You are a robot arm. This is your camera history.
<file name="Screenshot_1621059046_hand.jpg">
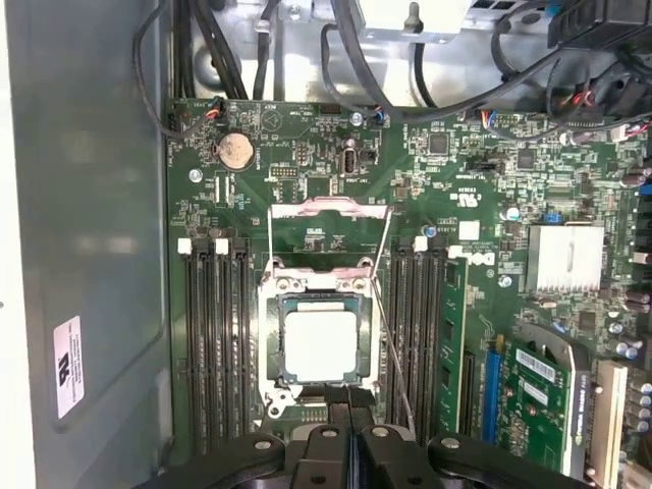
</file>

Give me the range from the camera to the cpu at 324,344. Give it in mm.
Roughly 250 mm from the viewpoint.

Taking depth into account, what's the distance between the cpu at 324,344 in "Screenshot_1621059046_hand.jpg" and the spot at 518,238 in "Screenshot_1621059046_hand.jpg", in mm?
It comes to 144 mm.

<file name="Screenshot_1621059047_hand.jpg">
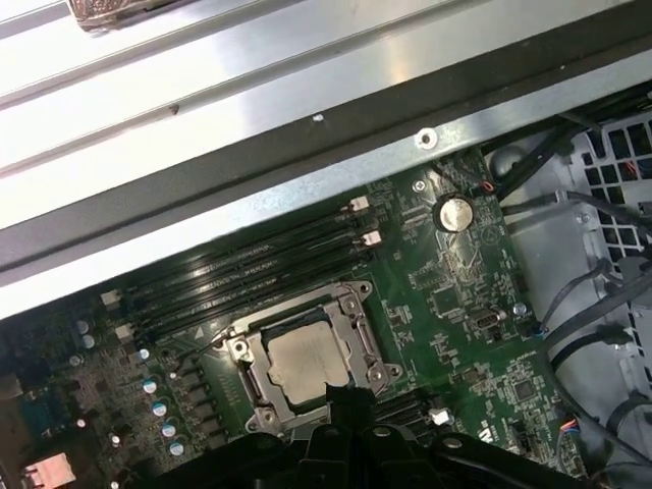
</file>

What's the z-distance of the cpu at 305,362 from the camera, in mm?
It's 243 mm away.

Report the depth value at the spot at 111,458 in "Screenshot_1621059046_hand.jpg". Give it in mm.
Roughly 172 mm.

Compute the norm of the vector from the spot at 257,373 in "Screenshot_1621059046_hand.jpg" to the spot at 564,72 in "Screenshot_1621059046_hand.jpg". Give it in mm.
Somewhere around 277 mm.

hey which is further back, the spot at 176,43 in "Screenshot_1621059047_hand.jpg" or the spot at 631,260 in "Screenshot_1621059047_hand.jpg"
Farther: the spot at 176,43 in "Screenshot_1621059047_hand.jpg"

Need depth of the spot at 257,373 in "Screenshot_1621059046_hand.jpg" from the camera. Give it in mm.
Roughly 255 mm.

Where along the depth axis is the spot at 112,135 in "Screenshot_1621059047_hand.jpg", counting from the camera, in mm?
I'd say 262 mm.

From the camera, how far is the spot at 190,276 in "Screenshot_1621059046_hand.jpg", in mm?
Somewhere near 242 mm.

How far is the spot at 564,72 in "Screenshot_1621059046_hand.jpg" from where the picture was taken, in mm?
Roughly 261 mm.

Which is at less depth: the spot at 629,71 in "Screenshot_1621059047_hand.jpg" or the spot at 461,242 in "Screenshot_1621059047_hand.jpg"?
It looks like the spot at 629,71 in "Screenshot_1621059047_hand.jpg" is nearer.

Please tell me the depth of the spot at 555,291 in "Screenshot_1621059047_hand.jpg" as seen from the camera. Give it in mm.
Roughly 273 mm.

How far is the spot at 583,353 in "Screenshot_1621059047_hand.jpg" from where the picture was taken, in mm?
It's roughly 274 mm from the lens.

